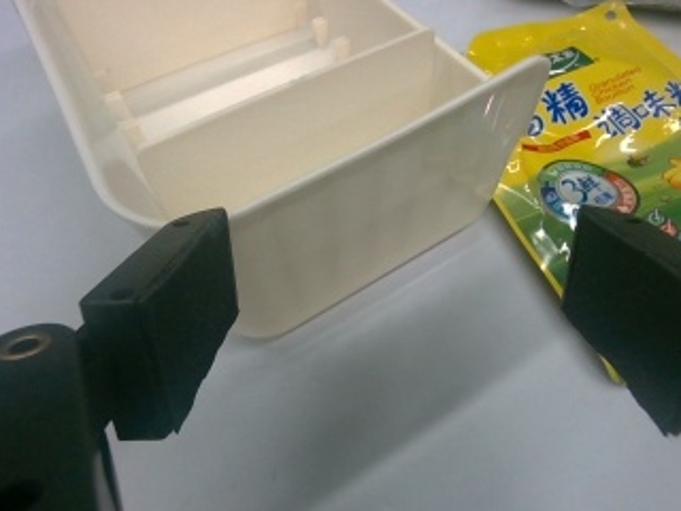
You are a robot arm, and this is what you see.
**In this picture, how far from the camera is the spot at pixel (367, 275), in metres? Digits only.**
0.177

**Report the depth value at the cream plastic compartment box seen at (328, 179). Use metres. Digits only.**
0.109

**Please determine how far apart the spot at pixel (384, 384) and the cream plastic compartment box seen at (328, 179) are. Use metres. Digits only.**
0.090

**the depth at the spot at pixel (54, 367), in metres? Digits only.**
0.065

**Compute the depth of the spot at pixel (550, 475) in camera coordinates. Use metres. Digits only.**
0.148

